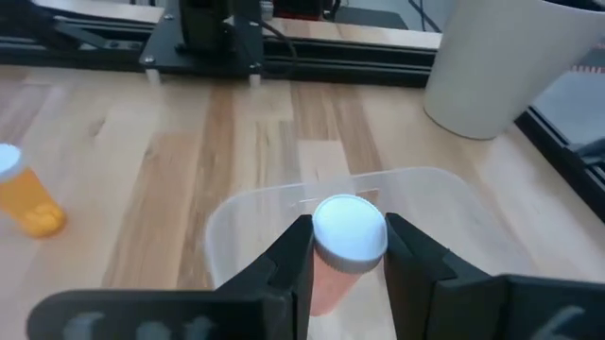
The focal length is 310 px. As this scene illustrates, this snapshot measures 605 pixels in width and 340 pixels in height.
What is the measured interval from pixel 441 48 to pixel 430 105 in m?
0.061

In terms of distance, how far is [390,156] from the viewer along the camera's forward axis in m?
0.299

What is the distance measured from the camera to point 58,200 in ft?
0.711

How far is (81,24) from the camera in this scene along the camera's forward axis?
1.154ft

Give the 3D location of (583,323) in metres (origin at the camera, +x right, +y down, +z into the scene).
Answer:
(0.033, 0.018, 0.035)

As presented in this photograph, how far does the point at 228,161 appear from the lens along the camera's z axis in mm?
265

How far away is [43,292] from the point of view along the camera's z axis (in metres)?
0.176

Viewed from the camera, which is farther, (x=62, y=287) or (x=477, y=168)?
(x=477, y=168)

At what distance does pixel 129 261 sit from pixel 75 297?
182 millimetres

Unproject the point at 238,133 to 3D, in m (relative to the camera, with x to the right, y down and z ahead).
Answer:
(-0.062, -0.036, 0.291)

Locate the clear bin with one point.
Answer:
(227, 227)

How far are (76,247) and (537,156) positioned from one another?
1.414 feet

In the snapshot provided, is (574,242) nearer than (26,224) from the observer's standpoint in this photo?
No

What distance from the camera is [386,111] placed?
1.142 ft

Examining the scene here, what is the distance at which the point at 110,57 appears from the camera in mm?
319

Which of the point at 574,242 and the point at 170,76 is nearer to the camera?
the point at 574,242

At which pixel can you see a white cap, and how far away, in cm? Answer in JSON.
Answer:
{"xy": [349, 229], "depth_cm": 10.2}

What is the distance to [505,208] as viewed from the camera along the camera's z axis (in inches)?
10.74

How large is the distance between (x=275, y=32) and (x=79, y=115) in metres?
0.235
